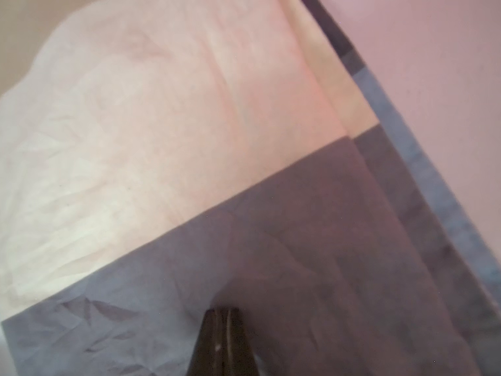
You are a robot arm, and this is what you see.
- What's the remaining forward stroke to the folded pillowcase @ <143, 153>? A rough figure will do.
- Roughly 3 centimetres ahead of the tips.
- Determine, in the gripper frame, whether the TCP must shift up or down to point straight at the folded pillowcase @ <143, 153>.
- Shift up.
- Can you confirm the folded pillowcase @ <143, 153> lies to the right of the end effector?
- No.
